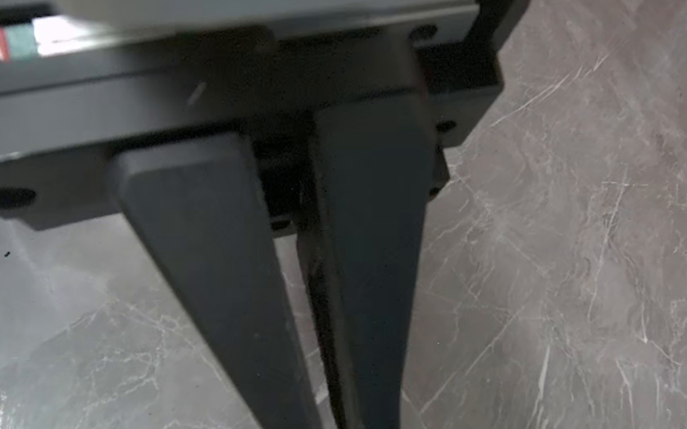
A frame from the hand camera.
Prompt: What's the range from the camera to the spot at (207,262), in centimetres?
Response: Maybe 8.5 centimetres.

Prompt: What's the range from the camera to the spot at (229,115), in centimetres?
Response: Maybe 8.7 centimetres.

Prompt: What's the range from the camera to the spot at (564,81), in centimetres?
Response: Maybe 45.5 centimetres.

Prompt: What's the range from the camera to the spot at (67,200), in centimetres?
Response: Maybe 9.6 centimetres.

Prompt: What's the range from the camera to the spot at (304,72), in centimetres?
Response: Maybe 9.1 centimetres.

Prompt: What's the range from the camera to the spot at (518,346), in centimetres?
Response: Maybe 27.9 centimetres.

